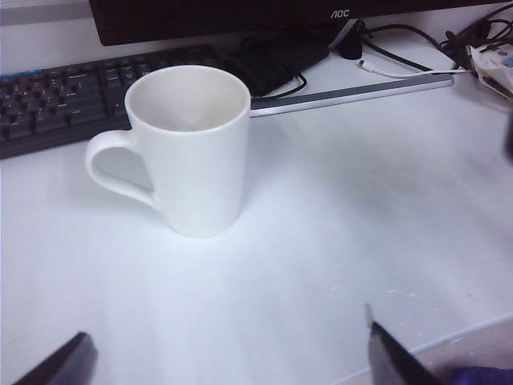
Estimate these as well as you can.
What is the forward (approach-axis) distance from the jaw tips to the white cup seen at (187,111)?
0.231 metres
In this picture, the white cup is left of the gripper or right?
Left
With 0.1 metres more along my pointing direction, would I still be short of the keyboard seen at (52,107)?
Yes
Should the hand be moved left or right to match up with the keyboard?
Left
